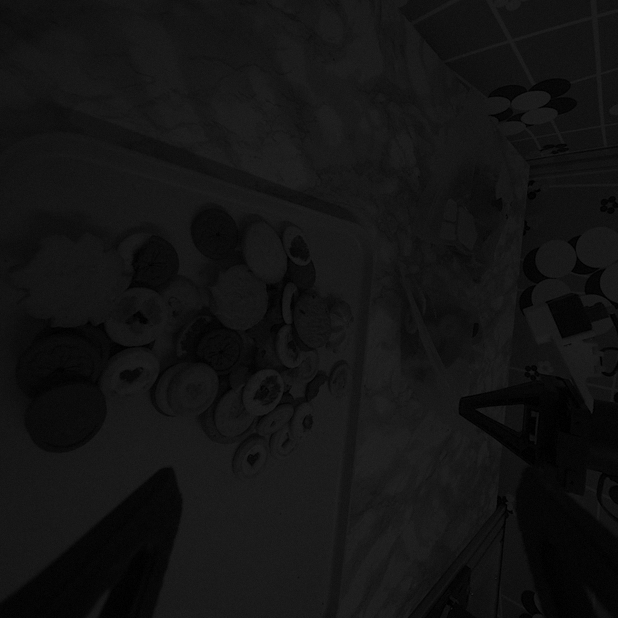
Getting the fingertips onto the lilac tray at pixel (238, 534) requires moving 80 millimeters left, 192 millimeters down and 97 millimeters forward.
